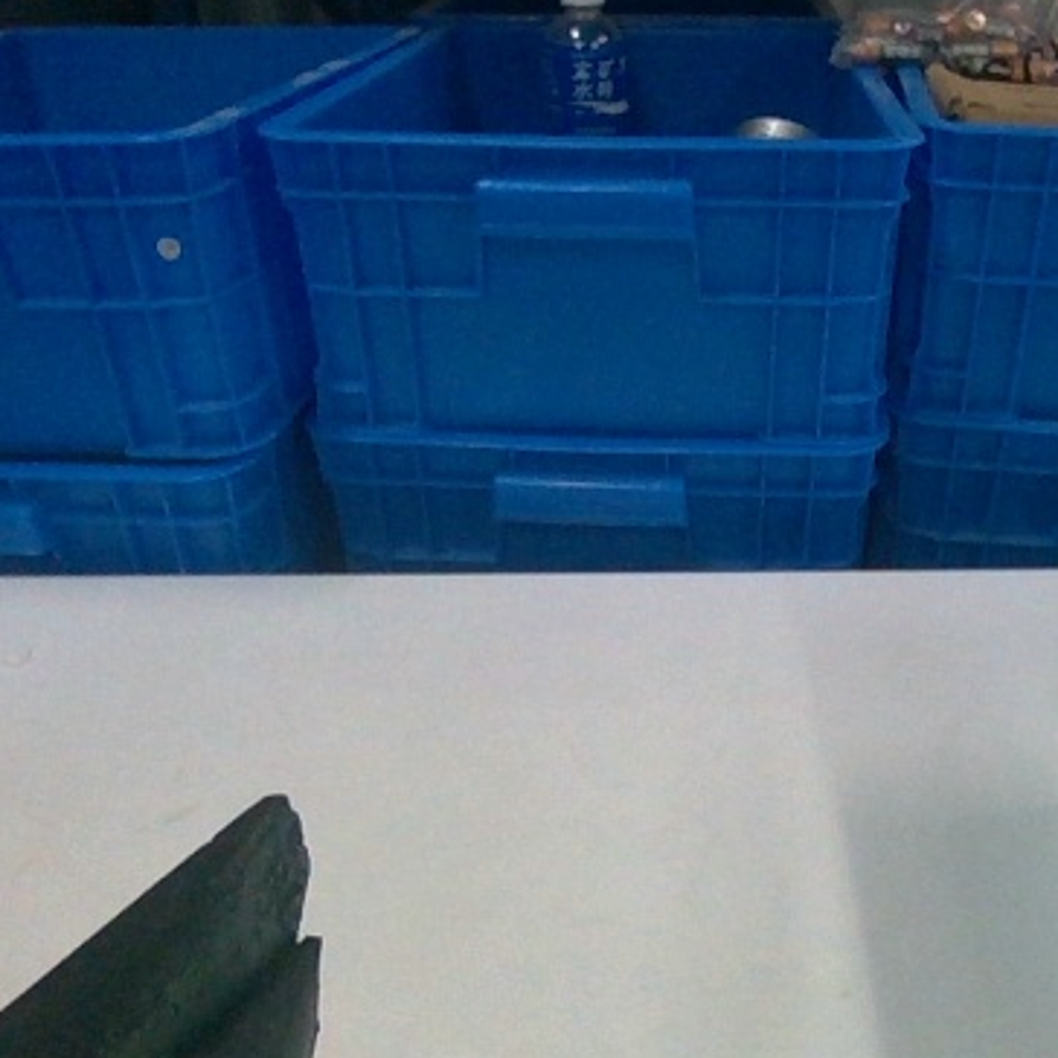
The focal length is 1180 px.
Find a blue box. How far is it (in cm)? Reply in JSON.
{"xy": [681, 277], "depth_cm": 58.1}
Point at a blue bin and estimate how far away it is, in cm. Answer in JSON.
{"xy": [422, 501], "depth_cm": 65.2}
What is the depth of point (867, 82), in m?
0.696
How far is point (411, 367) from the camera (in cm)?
61.3
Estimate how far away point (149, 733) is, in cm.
49.9
